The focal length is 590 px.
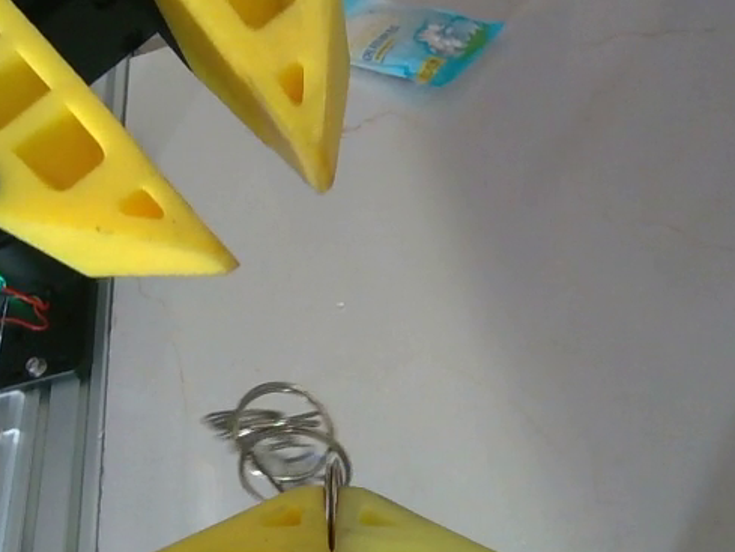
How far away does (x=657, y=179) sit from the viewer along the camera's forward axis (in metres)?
0.395

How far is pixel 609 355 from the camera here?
0.332 meters

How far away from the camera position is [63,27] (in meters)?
0.131

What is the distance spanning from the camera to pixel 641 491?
0.290 m

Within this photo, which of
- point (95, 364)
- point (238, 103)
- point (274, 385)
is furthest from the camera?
point (95, 364)

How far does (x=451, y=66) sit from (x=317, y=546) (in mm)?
450

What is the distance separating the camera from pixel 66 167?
9.3 centimetres

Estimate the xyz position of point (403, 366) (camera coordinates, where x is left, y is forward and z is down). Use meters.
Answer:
(-0.021, 0.349, 0.053)

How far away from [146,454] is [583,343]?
26.4 cm

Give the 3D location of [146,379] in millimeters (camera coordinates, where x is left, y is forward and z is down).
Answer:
(145, 374, 68)

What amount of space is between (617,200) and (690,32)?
0.174 metres

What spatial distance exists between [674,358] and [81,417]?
35.5cm

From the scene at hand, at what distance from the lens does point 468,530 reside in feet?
0.957

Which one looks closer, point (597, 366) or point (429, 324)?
point (597, 366)

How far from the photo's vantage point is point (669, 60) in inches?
17.89

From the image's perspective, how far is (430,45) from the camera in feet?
1.591

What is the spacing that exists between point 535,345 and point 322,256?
0.151m

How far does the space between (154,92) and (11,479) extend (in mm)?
367

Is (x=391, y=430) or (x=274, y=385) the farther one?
(x=274, y=385)

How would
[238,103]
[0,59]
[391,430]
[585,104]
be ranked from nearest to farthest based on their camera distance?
[0,59], [238,103], [391,430], [585,104]

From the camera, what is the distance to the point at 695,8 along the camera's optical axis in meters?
0.482

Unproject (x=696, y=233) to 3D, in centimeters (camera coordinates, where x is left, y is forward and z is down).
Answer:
(-19.6, 36.7, -2.5)

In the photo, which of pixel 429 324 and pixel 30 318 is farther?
pixel 30 318
